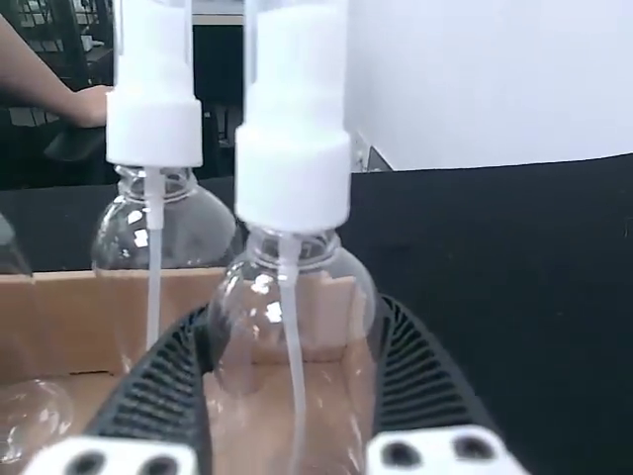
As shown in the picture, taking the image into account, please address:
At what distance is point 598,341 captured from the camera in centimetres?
20.8

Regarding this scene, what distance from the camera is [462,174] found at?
0.33 m

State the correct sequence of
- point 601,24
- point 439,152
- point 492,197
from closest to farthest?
point 492,197
point 601,24
point 439,152

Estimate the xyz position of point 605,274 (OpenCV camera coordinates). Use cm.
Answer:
(16.0, 2.3, 24.5)

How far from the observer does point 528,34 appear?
644mm

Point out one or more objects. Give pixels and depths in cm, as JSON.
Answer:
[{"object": "plain white wall", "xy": [475, 78], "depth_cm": 78.1}]

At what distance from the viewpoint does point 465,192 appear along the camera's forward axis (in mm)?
309

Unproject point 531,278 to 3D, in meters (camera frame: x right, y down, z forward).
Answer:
(0.118, 0.024, 0.241)

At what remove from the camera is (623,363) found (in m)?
0.20

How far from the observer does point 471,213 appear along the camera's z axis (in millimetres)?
289

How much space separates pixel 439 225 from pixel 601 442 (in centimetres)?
14.0

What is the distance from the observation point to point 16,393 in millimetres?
175

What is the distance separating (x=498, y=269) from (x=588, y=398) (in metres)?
0.08

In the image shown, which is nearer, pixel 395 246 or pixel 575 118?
pixel 395 246

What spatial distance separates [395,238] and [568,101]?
0.47 meters

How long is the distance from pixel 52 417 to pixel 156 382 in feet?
0.35

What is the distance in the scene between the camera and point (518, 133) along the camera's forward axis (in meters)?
0.69

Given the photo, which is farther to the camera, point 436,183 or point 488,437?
point 436,183
